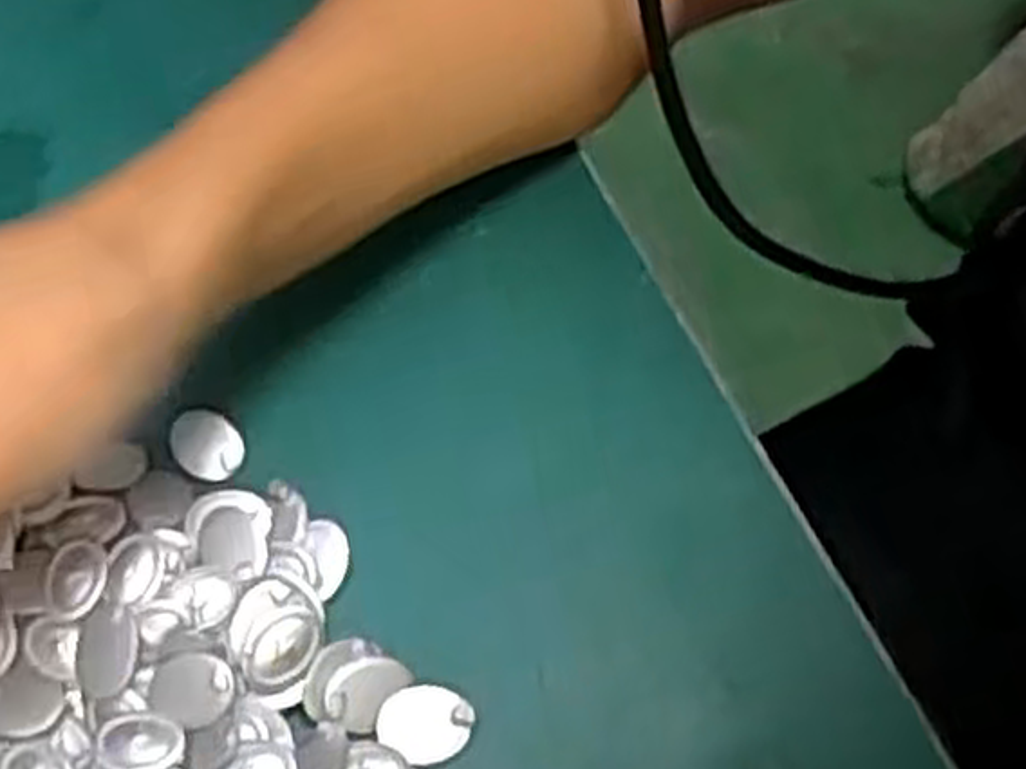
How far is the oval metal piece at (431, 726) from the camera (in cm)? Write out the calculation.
Endpoints: (375, 724), (475, 724)
Actual size ~ 2.1 cm
Size in the image = 475 - 375 = 100 px
Focal length ~ 1350 px
Depth = focal length * actual size / size in the image = 1350 * 2.1 / 100 = 28.4 cm
